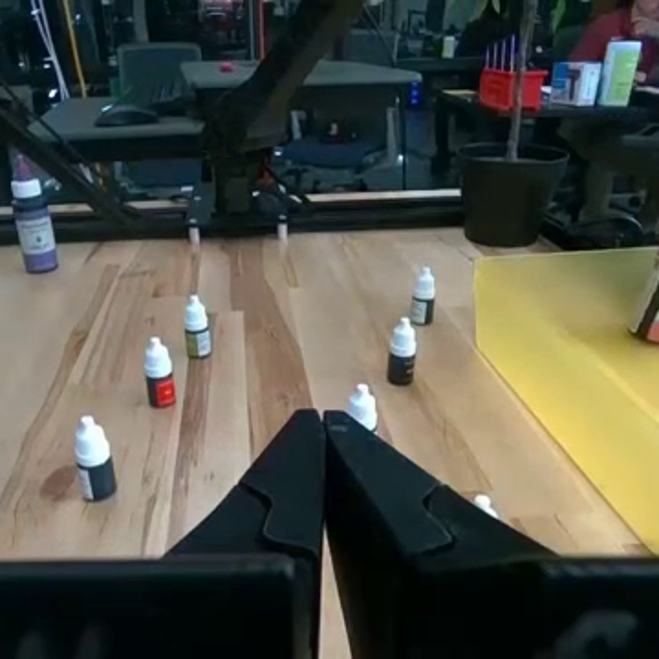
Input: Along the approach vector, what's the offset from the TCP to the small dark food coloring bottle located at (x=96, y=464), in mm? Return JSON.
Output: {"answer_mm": 178}
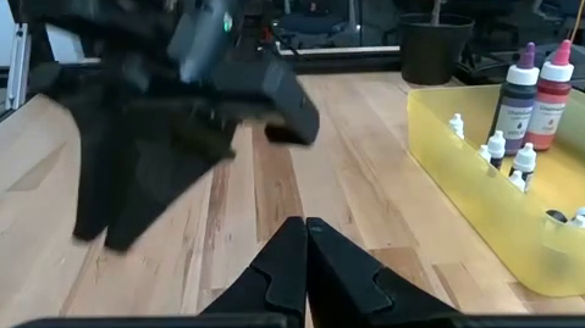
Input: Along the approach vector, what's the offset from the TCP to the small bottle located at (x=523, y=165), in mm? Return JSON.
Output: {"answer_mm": 249}
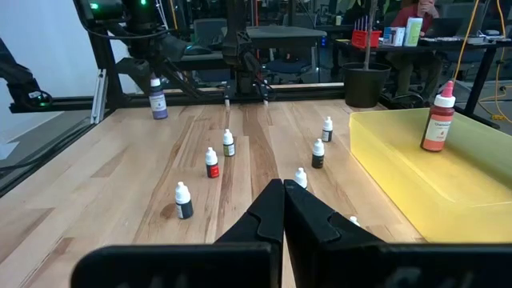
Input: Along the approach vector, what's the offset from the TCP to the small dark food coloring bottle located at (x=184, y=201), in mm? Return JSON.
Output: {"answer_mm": 178}
